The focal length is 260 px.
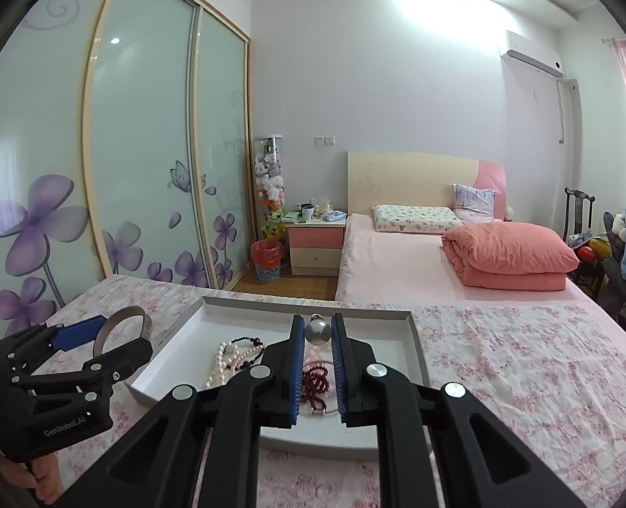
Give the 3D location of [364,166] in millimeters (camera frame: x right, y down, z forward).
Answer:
(421, -717, 1980)

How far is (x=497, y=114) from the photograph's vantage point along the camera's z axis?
5.248 ft

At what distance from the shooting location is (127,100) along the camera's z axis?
777 mm

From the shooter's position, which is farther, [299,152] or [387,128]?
[299,152]

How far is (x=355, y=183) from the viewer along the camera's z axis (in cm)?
203.2

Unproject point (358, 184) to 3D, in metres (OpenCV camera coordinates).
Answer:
(0.376, -0.577, 2.030)

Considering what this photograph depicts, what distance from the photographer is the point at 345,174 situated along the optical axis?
6.875 ft

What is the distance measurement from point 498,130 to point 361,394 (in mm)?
2585

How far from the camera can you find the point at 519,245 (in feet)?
2.85

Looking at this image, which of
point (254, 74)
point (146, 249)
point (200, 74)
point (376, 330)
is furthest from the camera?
point (254, 74)

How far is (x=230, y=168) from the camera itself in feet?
6.09

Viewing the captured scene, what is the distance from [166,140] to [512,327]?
62.31 inches

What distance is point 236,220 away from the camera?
2.01 m

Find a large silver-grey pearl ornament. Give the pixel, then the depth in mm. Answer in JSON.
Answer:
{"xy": [317, 333], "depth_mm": 117}

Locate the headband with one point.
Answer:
(124, 320)

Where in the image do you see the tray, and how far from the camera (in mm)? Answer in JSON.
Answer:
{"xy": [417, 344], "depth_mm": 269}

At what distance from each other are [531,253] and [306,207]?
5.408 feet

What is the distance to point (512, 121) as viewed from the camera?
1.58m

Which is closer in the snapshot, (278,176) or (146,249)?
(146,249)

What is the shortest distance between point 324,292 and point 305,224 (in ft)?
1.76
